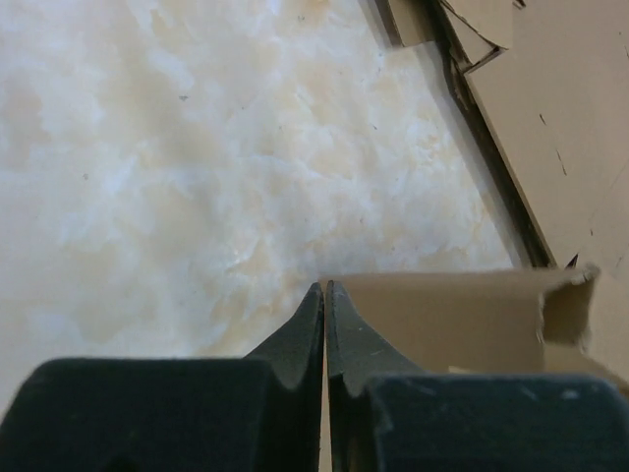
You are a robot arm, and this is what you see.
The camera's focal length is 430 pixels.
closer one? the spot at column 510, row 58 / the spot at column 107, row 67
Reply in plain English.
=> The nearer one is the spot at column 107, row 67.
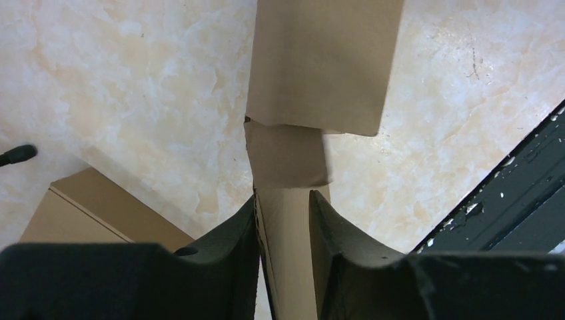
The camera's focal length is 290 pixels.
closer one? the spot at column 86, row 237 / the spot at column 414, row 293
Reply in plain English.
=> The nearer one is the spot at column 414, row 293.
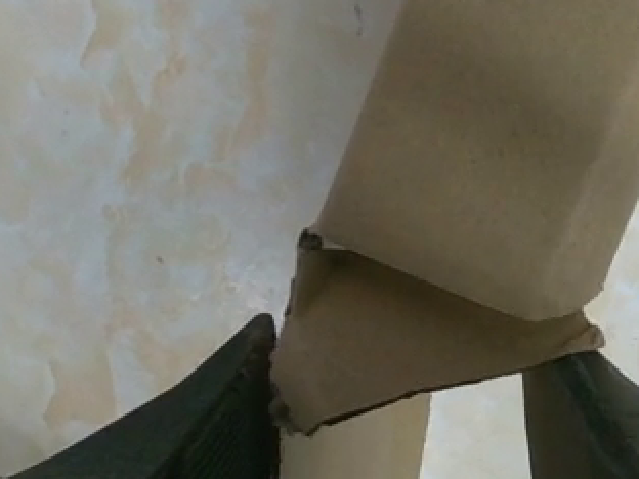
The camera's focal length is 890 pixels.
closer one? the spot at column 586, row 158 / the spot at column 218, row 281
Reply in plain English.
=> The nearer one is the spot at column 586, row 158.
